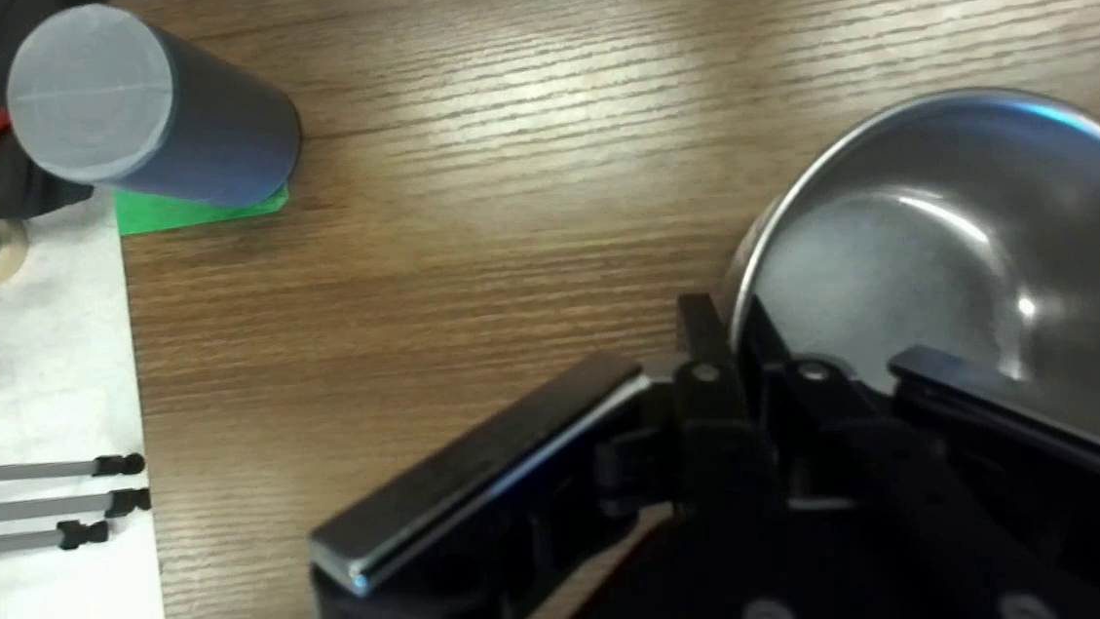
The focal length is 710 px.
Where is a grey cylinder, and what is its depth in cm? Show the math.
Location: (162, 111)
Opposite edges: (141, 192), (167, 33)
Size in pixels = √((167 − 141)² + (192 − 33)²) = 161 px
Real size ≈ 4.1 cm
Depth = focal length × real size ÷ size in pixels = 710 × 4.1 ÷ 161 = 18.1 cm
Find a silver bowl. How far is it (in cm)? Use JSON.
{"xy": [1001, 239], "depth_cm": 19.5}
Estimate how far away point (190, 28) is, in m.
0.237
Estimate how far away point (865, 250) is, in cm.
20.3
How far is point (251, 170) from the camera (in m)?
0.212
